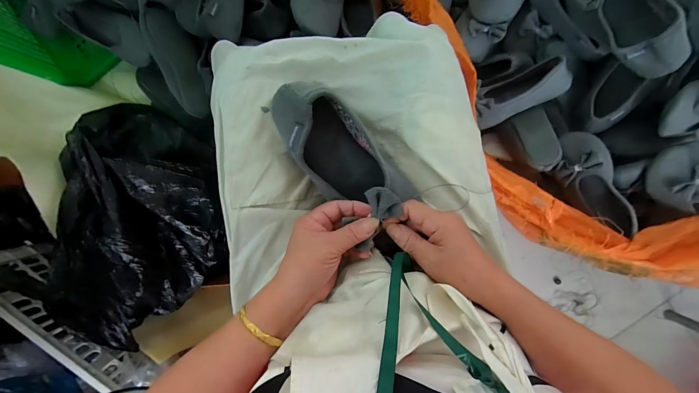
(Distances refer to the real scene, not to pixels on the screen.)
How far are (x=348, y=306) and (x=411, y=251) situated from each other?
3.41 inches

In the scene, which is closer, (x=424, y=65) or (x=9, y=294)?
(x=424, y=65)

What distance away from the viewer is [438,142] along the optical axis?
0.345m

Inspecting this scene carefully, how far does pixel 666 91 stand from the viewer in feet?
1.791

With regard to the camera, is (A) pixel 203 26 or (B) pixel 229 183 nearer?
(B) pixel 229 183

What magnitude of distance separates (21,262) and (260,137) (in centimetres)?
74.5

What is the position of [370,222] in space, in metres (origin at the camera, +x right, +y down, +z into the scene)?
(0.023, 0.027, 0.314)

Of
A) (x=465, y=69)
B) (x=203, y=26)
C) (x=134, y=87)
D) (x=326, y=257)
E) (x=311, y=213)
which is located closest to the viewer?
(x=326, y=257)

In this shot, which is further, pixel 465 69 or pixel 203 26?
pixel 203 26

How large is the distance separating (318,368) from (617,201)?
0.656m

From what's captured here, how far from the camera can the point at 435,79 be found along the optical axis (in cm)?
34.7

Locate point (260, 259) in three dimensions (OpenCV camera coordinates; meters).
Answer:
(-0.112, 0.080, 0.372)

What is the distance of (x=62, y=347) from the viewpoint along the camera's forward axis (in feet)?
1.946

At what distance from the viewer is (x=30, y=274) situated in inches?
25.52

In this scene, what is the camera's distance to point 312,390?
0.169 meters

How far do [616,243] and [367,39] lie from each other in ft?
1.749

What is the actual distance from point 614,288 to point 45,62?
157.2cm

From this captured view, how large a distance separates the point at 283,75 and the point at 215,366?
0.315 meters

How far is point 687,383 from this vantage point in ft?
2.841

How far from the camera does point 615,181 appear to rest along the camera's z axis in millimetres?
584

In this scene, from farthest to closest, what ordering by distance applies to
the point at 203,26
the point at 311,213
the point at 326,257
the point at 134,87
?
the point at 134,87 > the point at 203,26 > the point at 311,213 > the point at 326,257

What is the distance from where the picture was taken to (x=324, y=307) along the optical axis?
296 millimetres

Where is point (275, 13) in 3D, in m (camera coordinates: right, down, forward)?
(-0.152, -0.379, 0.606)
